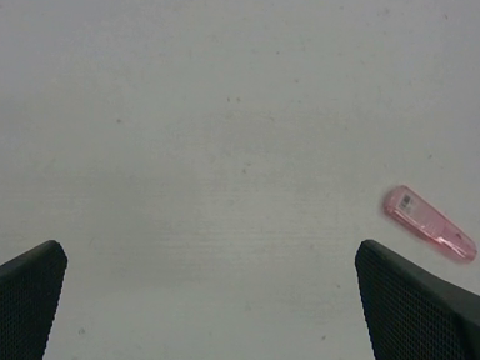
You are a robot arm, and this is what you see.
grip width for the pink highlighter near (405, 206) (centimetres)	2.5
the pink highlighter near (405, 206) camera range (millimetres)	382
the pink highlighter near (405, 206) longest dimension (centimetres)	8.8
